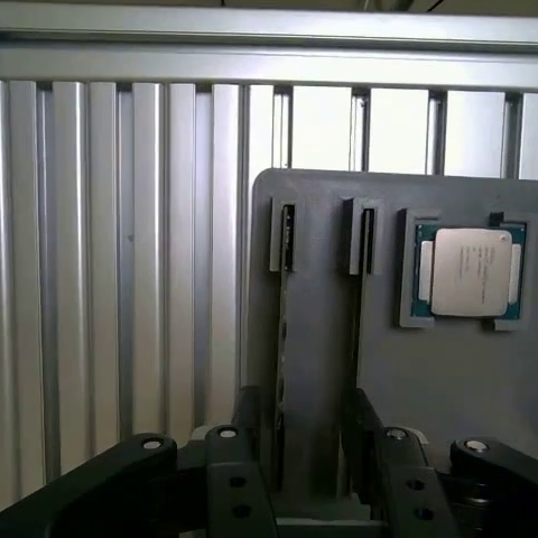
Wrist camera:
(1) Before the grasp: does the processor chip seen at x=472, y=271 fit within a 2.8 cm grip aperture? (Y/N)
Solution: N
